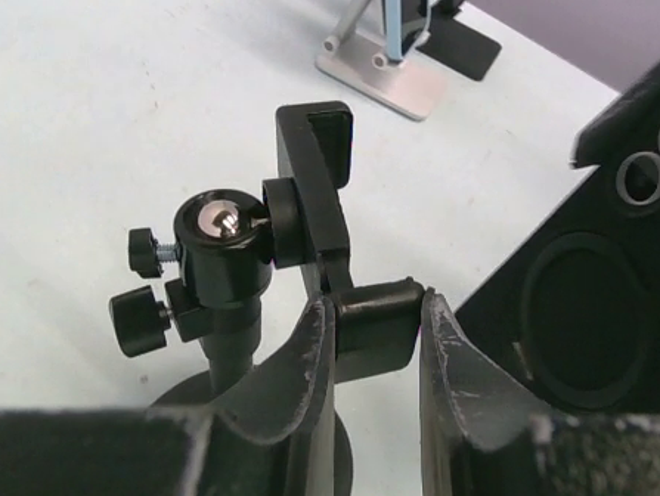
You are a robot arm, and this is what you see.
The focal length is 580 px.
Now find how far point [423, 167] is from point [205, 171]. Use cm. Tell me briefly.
Around 16.9 cm, point to point.
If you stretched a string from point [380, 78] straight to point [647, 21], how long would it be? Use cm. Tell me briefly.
About 33.8 cm.
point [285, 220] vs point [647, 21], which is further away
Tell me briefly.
Point [647, 21] lies farther out.
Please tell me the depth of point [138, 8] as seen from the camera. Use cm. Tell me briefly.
Point [138, 8] sits about 49.9 cm away.
